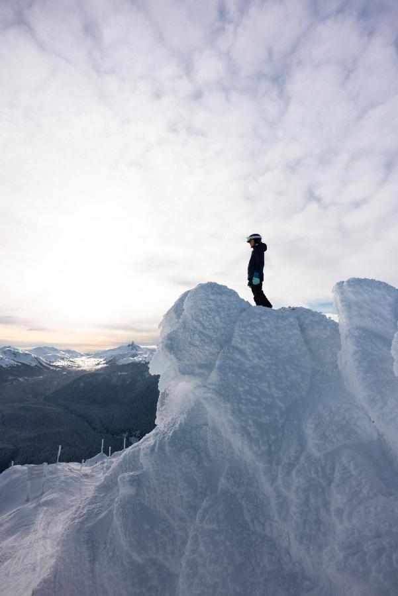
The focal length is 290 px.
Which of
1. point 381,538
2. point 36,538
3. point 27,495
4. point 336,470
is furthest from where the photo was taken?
point 27,495

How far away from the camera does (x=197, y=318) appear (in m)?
9.25

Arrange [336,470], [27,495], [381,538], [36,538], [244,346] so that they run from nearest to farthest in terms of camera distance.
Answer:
[381,538] < [336,470] < [244,346] < [36,538] < [27,495]

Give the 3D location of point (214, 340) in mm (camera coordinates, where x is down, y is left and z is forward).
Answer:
(1288, -467, 8773)

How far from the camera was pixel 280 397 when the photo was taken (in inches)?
284

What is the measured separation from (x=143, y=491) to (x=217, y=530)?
1997 mm

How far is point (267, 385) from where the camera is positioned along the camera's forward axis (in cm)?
738

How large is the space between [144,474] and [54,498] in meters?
12.5

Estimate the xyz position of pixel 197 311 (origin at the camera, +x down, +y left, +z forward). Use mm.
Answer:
(443, 65, 9352)

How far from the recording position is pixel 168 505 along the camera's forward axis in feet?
21.4

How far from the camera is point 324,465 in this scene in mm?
6055

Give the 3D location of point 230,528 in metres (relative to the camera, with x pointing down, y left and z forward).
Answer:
(4.65, -0.64, 5.79)

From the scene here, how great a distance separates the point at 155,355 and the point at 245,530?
5.69m

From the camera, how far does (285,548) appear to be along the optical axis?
5.63m

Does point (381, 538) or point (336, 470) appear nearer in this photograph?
point (381, 538)

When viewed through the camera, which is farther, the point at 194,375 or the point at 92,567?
the point at 194,375

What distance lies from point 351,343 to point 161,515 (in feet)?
20.6

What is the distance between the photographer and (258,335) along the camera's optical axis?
27.2 feet

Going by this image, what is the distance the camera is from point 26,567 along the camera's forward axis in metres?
8.73

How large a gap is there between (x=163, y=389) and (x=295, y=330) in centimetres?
643

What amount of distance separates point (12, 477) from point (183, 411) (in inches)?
853

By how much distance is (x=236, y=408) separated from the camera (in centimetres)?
705

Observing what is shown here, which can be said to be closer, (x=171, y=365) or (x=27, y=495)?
(x=171, y=365)
